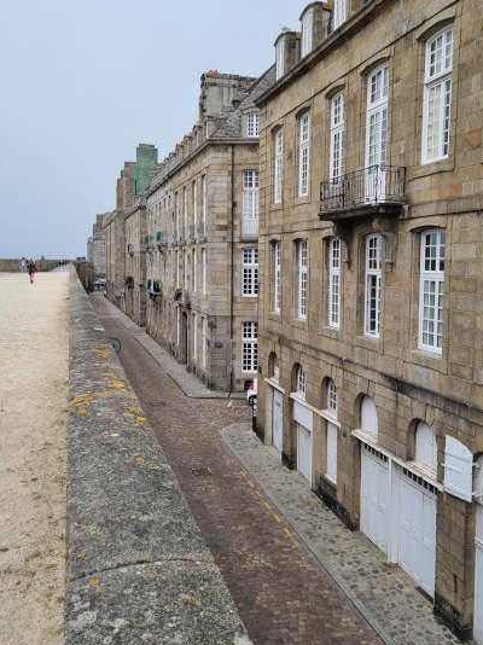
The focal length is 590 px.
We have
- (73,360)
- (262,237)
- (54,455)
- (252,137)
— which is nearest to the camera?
(54,455)

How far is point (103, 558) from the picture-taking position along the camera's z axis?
17.9 ft

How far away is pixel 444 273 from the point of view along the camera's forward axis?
33.2 feet

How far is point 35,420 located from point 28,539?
187 inches

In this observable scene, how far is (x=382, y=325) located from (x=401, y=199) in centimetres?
263

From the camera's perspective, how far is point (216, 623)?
4.68 metres

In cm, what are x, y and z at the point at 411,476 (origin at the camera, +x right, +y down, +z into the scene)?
(333, 301, 1170)

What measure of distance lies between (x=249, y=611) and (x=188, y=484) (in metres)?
6.10

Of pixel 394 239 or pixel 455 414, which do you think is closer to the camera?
pixel 455 414

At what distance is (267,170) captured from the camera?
19.7 metres

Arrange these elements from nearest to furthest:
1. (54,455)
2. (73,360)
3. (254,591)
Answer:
(54,455), (254,591), (73,360)

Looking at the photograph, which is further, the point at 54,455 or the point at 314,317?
the point at 314,317

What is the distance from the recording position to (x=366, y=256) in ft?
43.8

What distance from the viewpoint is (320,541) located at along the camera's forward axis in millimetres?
13358

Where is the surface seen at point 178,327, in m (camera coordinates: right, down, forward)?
(-3.91, 0.32, 36.84)

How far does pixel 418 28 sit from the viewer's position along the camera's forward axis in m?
10.8

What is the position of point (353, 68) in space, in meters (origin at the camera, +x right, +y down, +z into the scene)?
(2.59, -5.89, 13.47)

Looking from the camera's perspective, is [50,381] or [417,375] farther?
[50,381]

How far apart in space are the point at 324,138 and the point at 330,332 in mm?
5062

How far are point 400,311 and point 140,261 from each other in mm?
46521

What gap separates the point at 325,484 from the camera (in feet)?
51.4

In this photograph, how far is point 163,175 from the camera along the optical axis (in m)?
43.1

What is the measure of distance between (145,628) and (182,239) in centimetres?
3184
